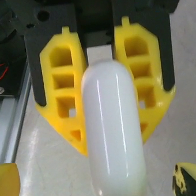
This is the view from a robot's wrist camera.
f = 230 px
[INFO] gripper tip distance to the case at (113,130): 2.2 cm
